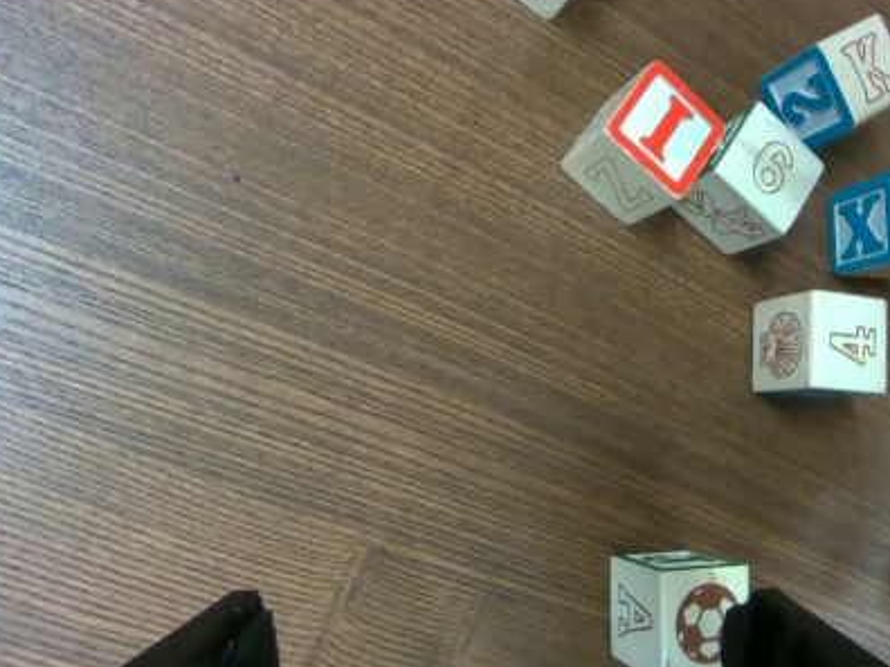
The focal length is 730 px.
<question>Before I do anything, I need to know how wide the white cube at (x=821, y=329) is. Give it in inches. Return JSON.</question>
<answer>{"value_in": 1.6}</answer>
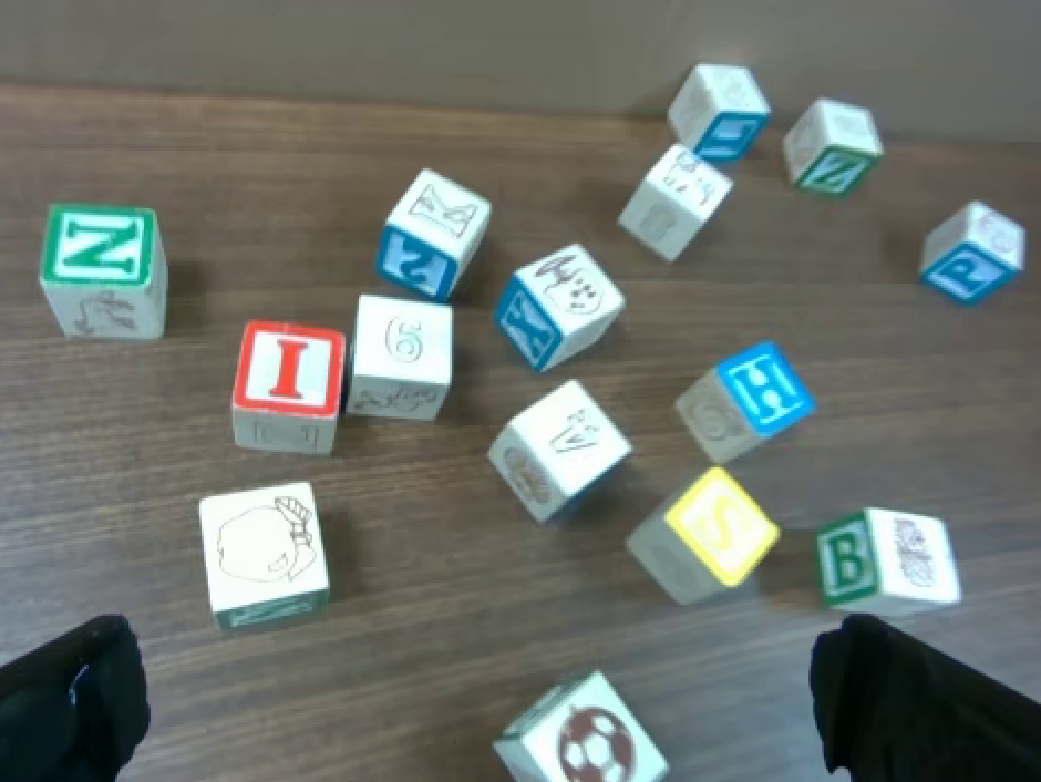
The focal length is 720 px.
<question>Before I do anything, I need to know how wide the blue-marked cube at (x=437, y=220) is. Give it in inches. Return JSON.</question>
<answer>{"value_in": 1.2}</answer>
